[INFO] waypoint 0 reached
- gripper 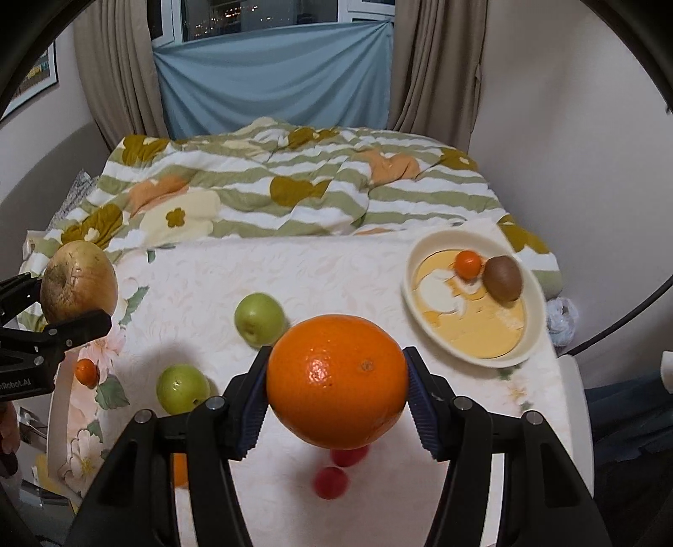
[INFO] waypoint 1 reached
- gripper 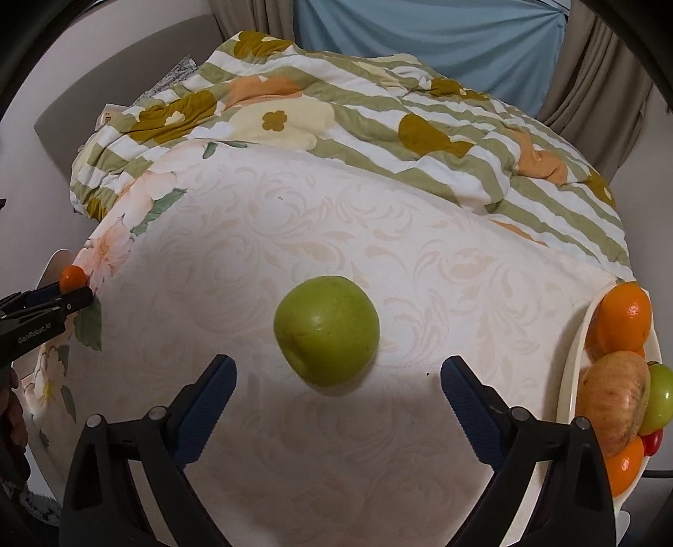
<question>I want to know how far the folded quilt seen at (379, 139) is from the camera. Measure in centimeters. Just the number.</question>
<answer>50.5</answer>
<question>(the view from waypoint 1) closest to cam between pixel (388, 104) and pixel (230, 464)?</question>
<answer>pixel (230, 464)</answer>
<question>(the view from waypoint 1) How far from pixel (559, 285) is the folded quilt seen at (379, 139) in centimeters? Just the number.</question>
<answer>48.8</answer>
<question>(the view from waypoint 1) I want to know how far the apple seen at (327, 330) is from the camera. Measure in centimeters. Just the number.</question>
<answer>10.3</answer>
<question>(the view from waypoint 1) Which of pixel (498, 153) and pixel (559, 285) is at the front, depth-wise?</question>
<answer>pixel (559, 285)</answer>
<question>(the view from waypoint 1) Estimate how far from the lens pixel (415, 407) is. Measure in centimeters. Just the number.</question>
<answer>13.0</answer>
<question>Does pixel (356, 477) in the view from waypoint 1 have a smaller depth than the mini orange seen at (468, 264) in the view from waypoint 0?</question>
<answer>yes</answer>
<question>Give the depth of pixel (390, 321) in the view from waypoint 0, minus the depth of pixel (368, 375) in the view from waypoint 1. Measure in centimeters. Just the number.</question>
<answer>14.1</answer>
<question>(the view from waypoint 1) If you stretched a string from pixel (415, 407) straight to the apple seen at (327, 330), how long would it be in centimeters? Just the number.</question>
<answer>7.5</answer>
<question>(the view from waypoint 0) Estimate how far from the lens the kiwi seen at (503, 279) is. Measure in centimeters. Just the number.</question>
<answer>26.9</answer>
